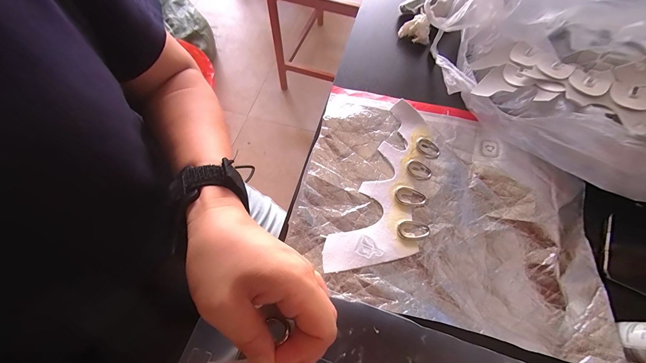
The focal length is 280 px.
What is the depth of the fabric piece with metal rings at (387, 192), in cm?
30.2
